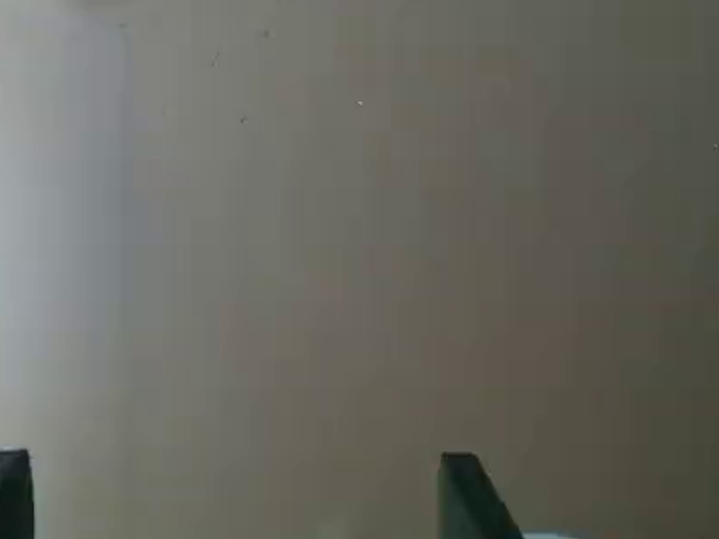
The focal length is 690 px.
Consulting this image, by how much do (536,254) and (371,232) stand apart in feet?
0.496

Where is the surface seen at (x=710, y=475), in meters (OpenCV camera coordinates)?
(0.331, 0.194, 0.711)

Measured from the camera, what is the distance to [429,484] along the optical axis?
67.8 centimetres

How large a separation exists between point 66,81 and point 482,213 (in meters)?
0.386

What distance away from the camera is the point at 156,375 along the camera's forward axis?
62.5 centimetres

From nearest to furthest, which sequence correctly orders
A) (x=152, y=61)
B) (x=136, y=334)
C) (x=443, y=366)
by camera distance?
(x=152, y=61) → (x=136, y=334) → (x=443, y=366)

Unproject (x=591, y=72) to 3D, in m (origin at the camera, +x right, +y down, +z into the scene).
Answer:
(0.203, -0.175, 0.624)

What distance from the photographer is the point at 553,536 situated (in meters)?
0.704

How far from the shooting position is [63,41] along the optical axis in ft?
1.834

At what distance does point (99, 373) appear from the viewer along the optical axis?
2.028 feet

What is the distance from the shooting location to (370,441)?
26.11 inches

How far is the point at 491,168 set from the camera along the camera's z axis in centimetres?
62.9

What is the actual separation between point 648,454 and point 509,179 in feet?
0.974

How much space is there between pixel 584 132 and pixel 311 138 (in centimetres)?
24.3

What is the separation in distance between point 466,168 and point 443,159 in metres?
0.022

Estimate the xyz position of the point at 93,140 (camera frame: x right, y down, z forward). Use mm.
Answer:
(-233, -113, 578)

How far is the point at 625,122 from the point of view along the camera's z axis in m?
0.636

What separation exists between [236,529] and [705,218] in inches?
20.48

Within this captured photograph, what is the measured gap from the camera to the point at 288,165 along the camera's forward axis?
1.984 ft

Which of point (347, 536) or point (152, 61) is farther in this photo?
point (347, 536)

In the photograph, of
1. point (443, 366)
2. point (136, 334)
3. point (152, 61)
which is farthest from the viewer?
point (443, 366)

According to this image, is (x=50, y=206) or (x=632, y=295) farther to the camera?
(x=632, y=295)

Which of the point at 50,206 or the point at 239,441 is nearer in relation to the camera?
the point at 50,206
